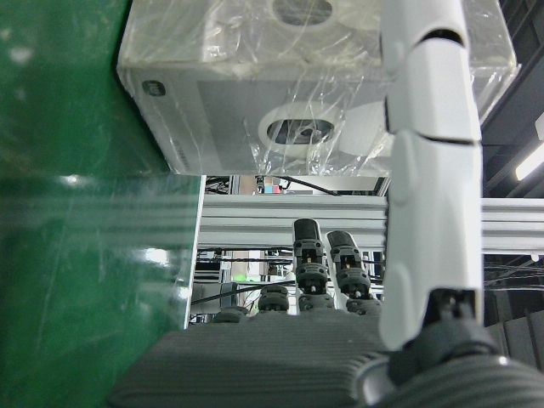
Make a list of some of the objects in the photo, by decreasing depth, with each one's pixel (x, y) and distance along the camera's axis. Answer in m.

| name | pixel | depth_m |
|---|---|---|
| aluminum profile beam | [510, 226] | 0.447 |
| white plastic-wrapped box | [222, 87] | 0.149 |

